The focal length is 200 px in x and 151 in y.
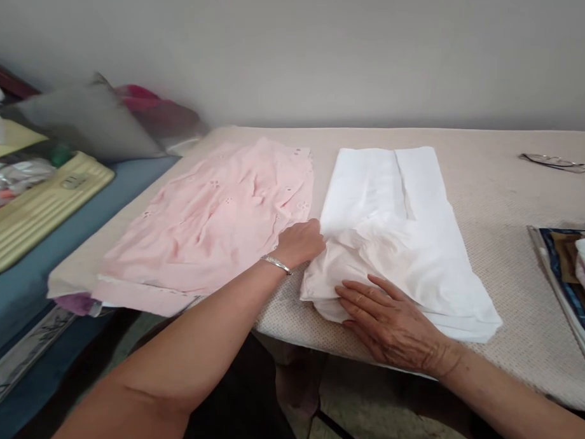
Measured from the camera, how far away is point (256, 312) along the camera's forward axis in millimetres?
274

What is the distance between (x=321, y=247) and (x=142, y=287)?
34.8 cm

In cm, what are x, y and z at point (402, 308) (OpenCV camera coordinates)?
(14.5, 15.6, 25.6)

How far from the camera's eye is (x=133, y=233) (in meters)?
0.483

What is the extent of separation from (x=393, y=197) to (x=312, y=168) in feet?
0.809

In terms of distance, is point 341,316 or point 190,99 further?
point 190,99

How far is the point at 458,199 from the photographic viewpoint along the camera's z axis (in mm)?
435

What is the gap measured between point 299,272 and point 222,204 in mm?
290

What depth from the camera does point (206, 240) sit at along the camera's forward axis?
1.452 feet

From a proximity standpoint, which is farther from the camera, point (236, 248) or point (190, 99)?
point (190, 99)

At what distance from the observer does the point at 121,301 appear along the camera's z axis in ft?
1.275

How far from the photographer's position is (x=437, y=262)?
0.336m

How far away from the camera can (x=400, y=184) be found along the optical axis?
1.554 feet

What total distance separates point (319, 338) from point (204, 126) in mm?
971

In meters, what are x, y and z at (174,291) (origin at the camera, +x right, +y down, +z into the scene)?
(-0.215, 0.177, 0.393)

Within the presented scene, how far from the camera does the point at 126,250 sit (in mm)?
451

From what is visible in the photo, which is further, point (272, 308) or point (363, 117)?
point (363, 117)

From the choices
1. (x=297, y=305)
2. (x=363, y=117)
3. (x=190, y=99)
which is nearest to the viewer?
(x=297, y=305)

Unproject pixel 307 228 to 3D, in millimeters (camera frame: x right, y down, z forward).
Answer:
(28, 21, 352)

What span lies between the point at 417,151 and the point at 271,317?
0.640 metres

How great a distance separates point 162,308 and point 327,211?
0.397 m

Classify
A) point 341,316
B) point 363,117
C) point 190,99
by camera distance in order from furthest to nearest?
point 190,99 > point 363,117 > point 341,316

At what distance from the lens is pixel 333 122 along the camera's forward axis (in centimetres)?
70.9
